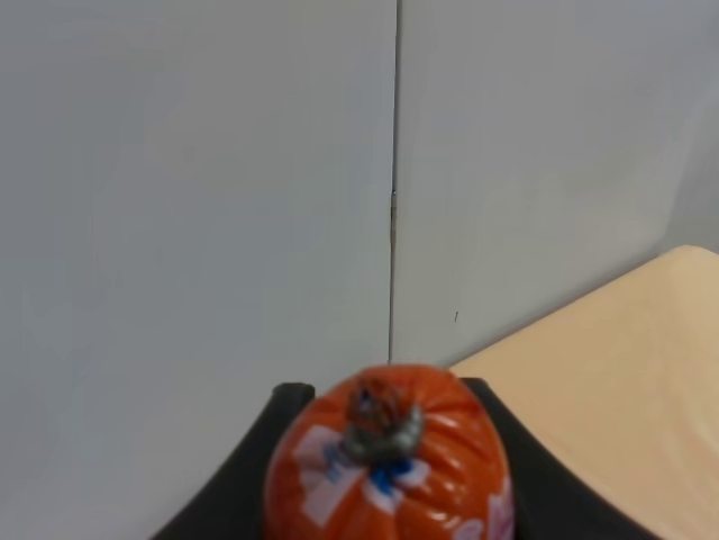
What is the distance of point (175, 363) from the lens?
454mm

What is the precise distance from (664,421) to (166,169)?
18.08 inches

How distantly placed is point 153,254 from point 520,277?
14.96 inches

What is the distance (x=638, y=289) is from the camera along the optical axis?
74.4 centimetres

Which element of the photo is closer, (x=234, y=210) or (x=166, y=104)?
(x=166, y=104)

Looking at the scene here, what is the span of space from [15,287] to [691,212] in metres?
0.745

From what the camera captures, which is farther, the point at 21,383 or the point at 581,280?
the point at 581,280

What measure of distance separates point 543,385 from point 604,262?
0.198 meters

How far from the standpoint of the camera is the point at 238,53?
1.208 ft

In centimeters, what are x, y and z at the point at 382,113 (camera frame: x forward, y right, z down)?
(44.9, 1.3, -10.4)

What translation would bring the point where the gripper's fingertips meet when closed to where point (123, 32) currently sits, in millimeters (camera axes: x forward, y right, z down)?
(208, -117, -142)

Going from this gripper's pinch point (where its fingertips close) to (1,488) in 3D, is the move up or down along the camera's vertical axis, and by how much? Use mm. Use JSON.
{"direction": "down", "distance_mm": 105}

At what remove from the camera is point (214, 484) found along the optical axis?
0.086m

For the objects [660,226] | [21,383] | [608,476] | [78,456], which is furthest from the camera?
[660,226]

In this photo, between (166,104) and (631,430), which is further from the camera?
(631,430)

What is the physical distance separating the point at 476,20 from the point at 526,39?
2.22 inches

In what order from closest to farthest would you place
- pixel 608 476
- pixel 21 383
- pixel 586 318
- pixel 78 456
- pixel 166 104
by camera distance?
pixel 166 104 < pixel 21 383 < pixel 78 456 < pixel 608 476 < pixel 586 318

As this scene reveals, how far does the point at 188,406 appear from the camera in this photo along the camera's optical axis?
1.578ft

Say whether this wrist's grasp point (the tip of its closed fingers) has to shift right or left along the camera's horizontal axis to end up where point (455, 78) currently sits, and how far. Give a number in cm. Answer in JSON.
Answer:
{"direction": "right", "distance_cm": 6.0}

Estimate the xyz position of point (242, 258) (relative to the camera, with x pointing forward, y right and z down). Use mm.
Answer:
(440, -78, -9)

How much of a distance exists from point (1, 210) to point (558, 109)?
16.40 inches

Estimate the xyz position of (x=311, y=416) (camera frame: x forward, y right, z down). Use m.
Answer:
(0.095, -0.007, 0.020)

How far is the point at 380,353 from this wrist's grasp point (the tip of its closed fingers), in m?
0.466

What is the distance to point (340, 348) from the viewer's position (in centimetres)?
54.8

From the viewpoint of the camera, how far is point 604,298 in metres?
0.734

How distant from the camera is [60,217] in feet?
1.166

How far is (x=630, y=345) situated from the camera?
669 mm
